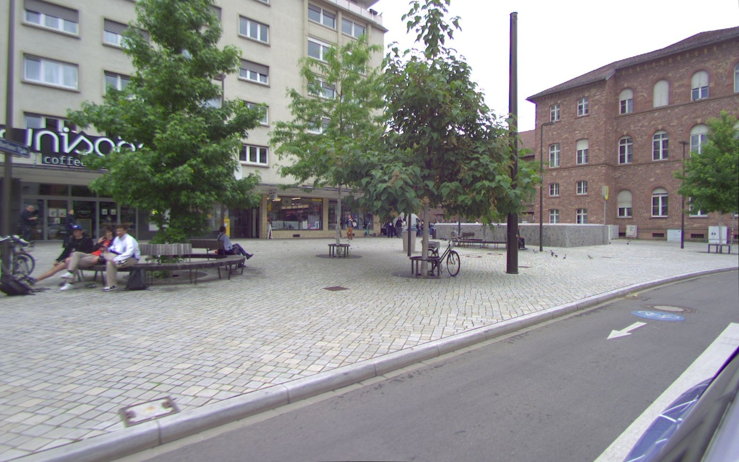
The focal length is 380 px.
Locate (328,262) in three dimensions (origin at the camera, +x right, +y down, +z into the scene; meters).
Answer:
(-1.28, 1.22, 13.48)

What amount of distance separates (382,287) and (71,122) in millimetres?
8083

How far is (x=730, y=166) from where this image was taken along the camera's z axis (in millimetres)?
20572

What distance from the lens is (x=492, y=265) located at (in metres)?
14.2

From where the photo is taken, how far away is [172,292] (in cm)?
790

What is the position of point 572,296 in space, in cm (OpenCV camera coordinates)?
(416, 135, 764)

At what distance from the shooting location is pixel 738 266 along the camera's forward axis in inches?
568

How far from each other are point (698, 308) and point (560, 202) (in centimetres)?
3588

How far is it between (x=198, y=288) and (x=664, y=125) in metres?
42.5

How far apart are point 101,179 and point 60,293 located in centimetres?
267

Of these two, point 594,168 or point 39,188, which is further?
point 594,168

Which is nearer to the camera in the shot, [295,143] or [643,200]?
[295,143]

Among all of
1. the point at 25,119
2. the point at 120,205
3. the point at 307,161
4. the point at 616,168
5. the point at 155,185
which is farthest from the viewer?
the point at 616,168

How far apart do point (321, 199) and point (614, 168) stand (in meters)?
29.4

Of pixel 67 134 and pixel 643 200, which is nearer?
pixel 67 134

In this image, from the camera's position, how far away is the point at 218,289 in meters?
8.33

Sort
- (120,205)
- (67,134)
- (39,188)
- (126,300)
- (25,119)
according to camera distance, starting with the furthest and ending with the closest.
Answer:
(39,188) → (25,119) → (67,134) → (120,205) → (126,300)

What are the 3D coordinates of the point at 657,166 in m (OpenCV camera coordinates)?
(27.33, -5.43, 35.58)

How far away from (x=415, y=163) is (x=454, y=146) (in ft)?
3.60

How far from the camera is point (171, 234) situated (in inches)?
372

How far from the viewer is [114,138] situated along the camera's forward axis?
916 cm

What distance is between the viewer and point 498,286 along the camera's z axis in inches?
350

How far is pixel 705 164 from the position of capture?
21167mm
